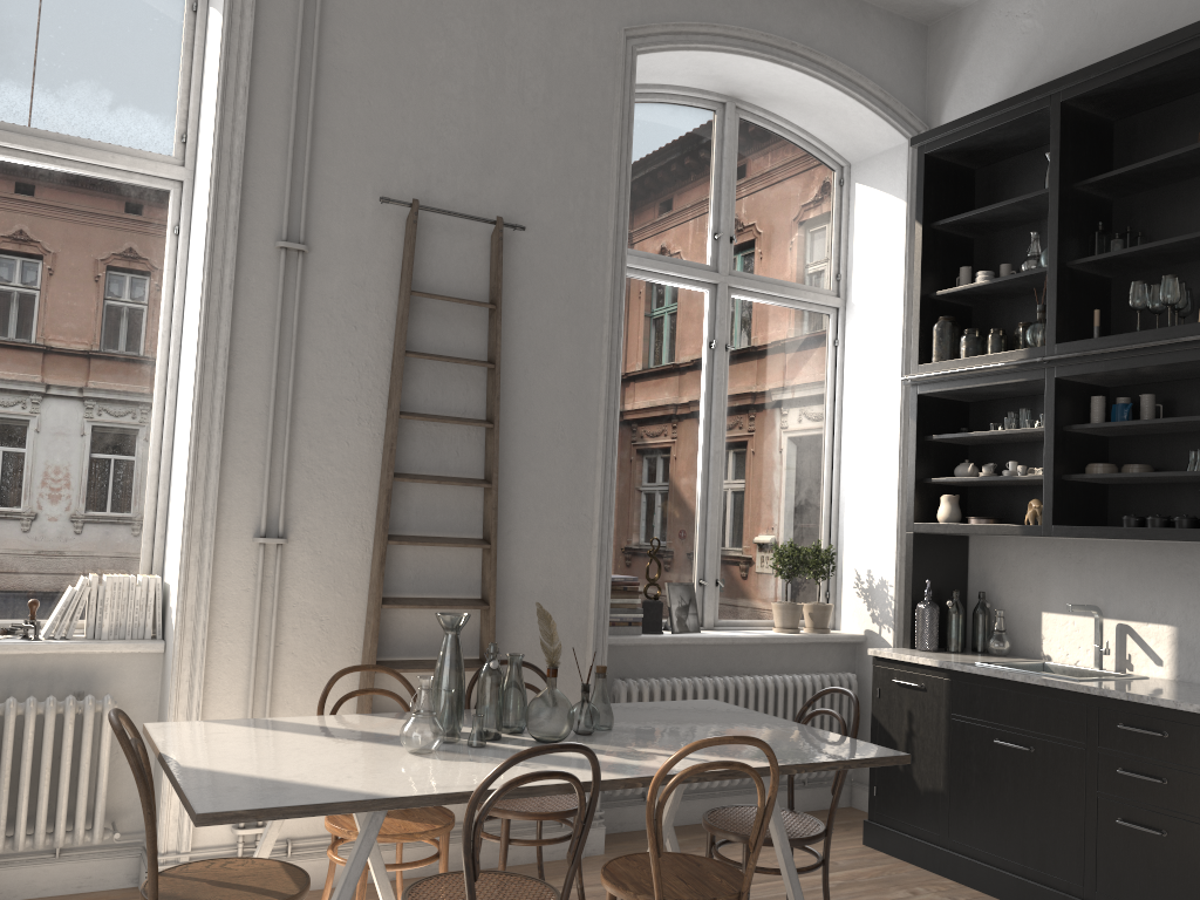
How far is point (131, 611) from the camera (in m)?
4.106
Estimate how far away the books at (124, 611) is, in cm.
412.4
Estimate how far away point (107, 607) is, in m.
4.055
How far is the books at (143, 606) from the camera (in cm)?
415.7
